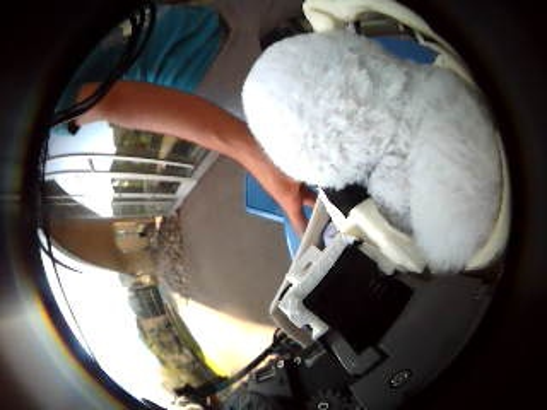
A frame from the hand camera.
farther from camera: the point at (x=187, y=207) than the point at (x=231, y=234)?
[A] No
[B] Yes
B

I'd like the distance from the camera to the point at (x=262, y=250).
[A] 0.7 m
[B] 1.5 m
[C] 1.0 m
B

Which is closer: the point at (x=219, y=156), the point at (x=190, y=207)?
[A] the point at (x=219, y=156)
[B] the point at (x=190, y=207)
A

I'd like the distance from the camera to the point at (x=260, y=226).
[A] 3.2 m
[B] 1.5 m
B

